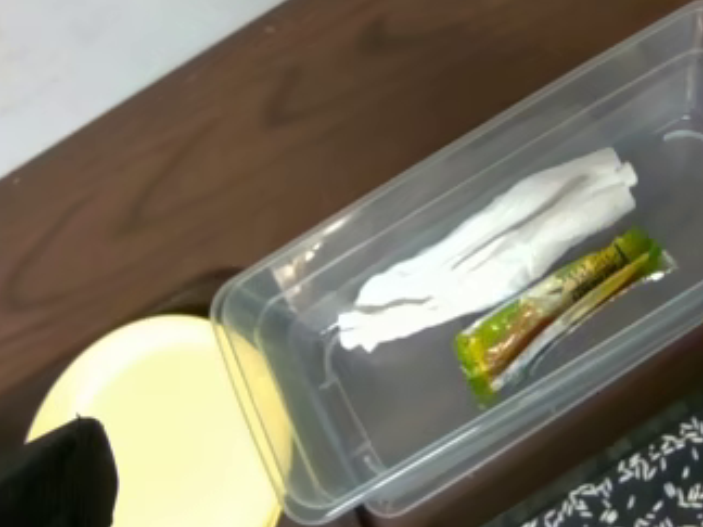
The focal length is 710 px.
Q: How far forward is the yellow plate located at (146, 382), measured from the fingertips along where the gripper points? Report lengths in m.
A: In the pointing direction, the distance still to close between the jaws and the yellow plate located at (146, 382) is 0.311 m.
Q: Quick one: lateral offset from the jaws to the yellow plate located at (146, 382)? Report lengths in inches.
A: To be in line with the yellow plate located at (146, 382), the fingertips should slide 8.1 in left.
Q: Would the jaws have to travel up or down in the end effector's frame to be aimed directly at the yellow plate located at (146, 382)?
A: In the gripper's own frame, pointing straight at the yellow plate located at (146, 382) requires the gripper to move down.
